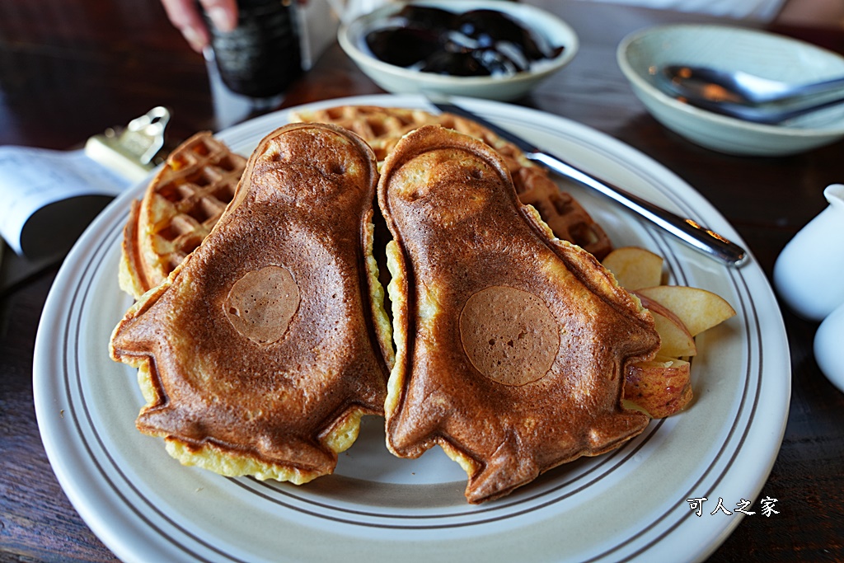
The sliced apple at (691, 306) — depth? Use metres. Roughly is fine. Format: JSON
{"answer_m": 0.24}

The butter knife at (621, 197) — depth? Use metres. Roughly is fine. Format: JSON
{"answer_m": 0.28}

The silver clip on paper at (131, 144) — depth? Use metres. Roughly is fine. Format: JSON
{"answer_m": 0.35}

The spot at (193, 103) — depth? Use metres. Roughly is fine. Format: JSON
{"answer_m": 0.39}

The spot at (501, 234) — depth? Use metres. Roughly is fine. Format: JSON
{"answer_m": 0.22}

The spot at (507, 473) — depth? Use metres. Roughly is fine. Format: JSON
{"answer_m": 0.20}

